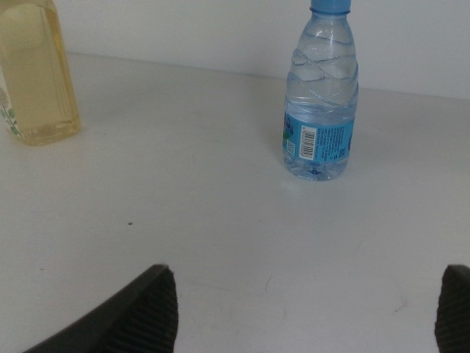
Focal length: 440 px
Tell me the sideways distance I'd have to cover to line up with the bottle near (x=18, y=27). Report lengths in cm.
Left by 23.8 centimeters.
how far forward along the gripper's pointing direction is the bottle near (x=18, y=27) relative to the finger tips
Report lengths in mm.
299 millimeters.
